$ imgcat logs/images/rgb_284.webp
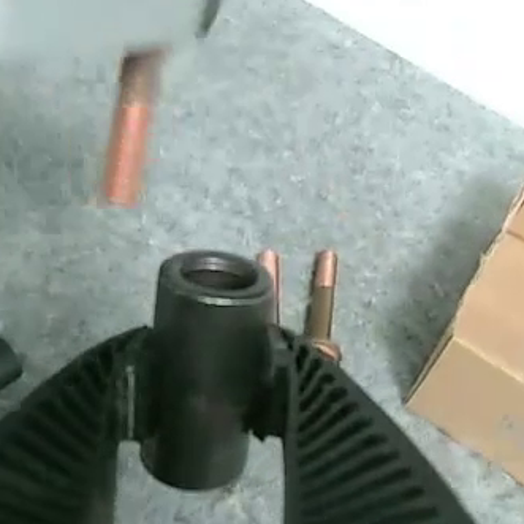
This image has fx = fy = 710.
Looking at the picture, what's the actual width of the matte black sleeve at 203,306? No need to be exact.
20 millimetres
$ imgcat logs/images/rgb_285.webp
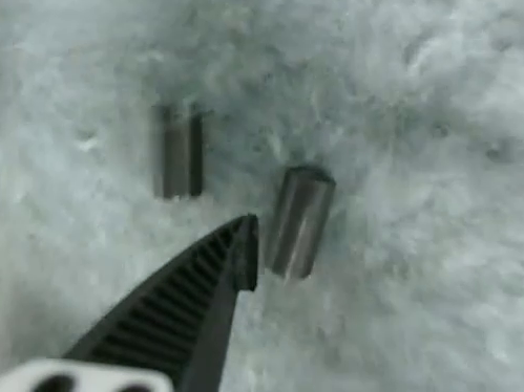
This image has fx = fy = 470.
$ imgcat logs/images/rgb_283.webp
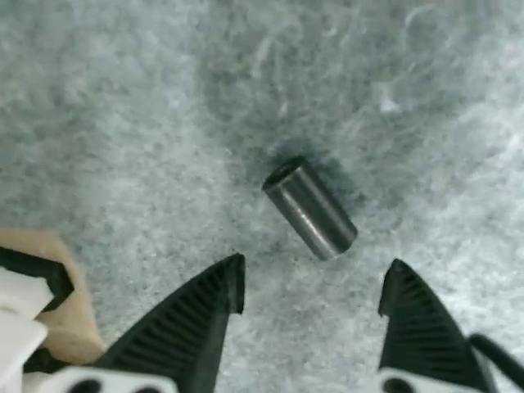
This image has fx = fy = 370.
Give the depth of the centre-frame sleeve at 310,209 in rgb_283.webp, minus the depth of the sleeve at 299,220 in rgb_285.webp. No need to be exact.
-29 millimetres
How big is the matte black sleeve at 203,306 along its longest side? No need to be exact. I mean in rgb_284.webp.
40 millimetres
